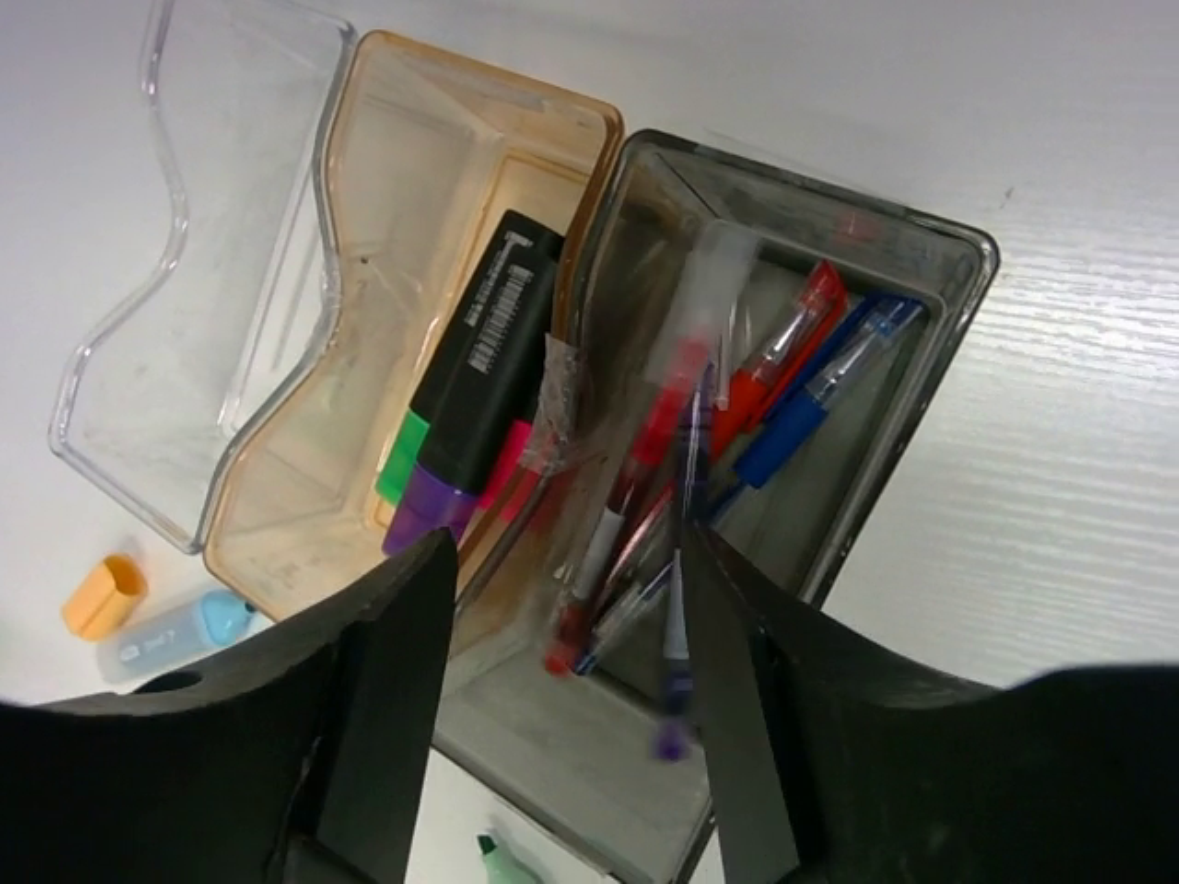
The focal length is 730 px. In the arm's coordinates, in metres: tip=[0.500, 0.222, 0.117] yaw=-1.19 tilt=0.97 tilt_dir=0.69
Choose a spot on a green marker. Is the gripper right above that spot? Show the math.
Green marker: pixel (498, 855)
Spot straight below the gripper: (671, 518)
Error right in the picture ~ -0.072 m
Error up in the picture ~ -0.121 m
Picture right, in the arm's axes = (cos(yaw), sin(yaw)) = (cos(-1.19), sin(-1.19)) = (0.372, -0.928)
Picture up, in the arm's axes = (-sin(yaw), cos(yaw)) = (0.928, 0.372)
Move = error right * picture right + error up * picture up = -0.072 * (0.372, -0.928) + (-0.121) * (0.928, 0.372) = (-0.139, 0.022) m
New position = tip + move = (0.500, 0.222) + (-0.139, 0.022) = (0.361, 0.244) m
Length of the move = sqrt((-0.139)**2 + 0.022**2) = 0.141 m
Lined up (within 0.02 m)? 0.141 >= 0.02, so no
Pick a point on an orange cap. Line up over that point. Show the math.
Orange cap: pixel (104, 599)
Spot straight below the gripper: (671, 518)
Error right in the picture ~ -0.266 m
Error up in the picture ~ -0.041 m
Picture right, in the arm's axes = (cos(yaw), sin(yaw)) = (cos(-1.19), sin(-1.19)) = (0.372, -0.928)
Picture up, in the arm's axes = (-sin(yaw), cos(yaw)) = (0.928, 0.372)
Move = error right * picture right + error up * picture up = -0.266 * (0.372, -0.928) + (-0.041) * (0.928, 0.372) = (-0.137, 0.232) m
New position = tip + move = (0.500, 0.222) + (-0.137, 0.232) = (0.363, 0.454) m
Length of the move = sqrt((-0.137)**2 + 0.232**2) = 0.269 m
Lined up to begin with (within 0.02 m)? 0.269 >= 0.02, so no
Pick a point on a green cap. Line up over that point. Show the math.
Green cap: pixel (402, 455)
Spot straight below the gripper: (671, 518)
Error right in the picture ~ -0.091 m
Error up in the picture ~ 0.019 m
Picture right, in the arm's axes = (cos(yaw), sin(yaw)) = (cos(-1.19), sin(-1.19)) = (0.372, -0.928)
Picture up, in the arm's axes = (-sin(yaw), cos(yaw)) = (0.928, 0.372)
Move = error right * picture right + error up * picture up = -0.091 * (0.372, -0.928) + 0.019 * (0.928, 0.372) = (-0.016, 0.092) m
New position = tip + move = (0.500, 0.222) + (-0.016, 0.092) = (0.484, 0.314) m
Length of the move = sqrt((-0.016)**2 + 0.092**2) = 0.093 m
Lined up to begin with (within 0.02 m)? 0.093 >= 0.02, so no
